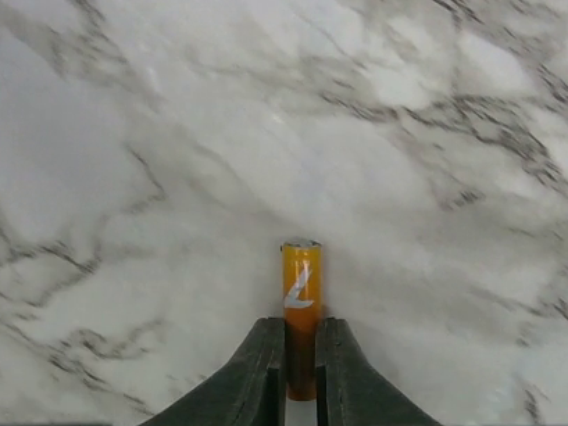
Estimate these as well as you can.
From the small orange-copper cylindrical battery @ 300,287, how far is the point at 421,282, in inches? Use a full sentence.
The vector from the small orange-copper cylindrical battery @ 300,287 to the point at 421,282 has a length of 1.3 in.
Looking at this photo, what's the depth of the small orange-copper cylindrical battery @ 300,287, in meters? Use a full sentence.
The estimated depth of the small orange-copper cylindrical battery @ 300,287 from the camera is 0.142 m.
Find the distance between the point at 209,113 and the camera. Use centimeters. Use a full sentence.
From where the picture was taken, the point at 209,113 is about 15.0 cm away.
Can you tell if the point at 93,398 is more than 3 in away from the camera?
yes
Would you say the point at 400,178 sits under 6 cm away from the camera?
no
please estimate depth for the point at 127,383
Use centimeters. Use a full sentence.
The point at 127,383 lies at roughly 15.8 cm from the camera.
